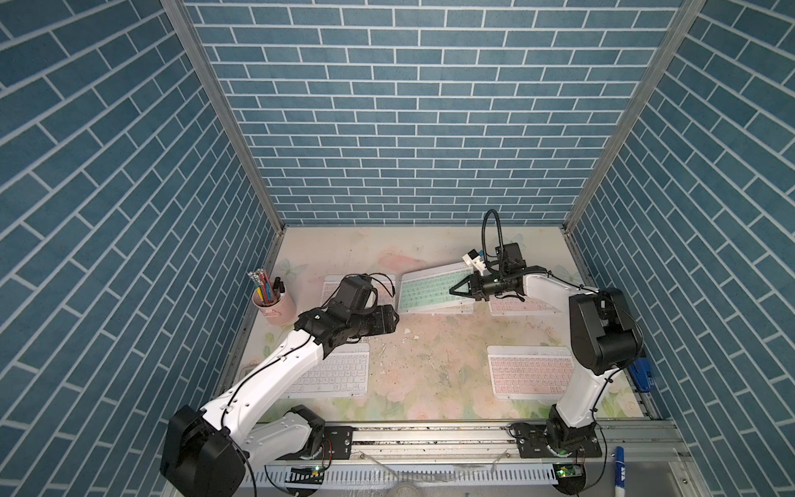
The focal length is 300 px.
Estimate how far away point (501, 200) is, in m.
1.18
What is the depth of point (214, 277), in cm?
86.8
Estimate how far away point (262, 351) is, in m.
0.91
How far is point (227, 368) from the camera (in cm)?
92.2
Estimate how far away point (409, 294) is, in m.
0.97
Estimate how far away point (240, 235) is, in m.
0.99
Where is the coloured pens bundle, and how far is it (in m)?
(268, 294), 0.884 m
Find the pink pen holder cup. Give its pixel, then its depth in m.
(282, 312), 0.908 m
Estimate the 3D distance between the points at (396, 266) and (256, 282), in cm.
46.0
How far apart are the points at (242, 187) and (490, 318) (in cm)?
92.7
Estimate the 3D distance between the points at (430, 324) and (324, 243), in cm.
52.4
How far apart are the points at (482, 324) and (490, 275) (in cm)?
20.3
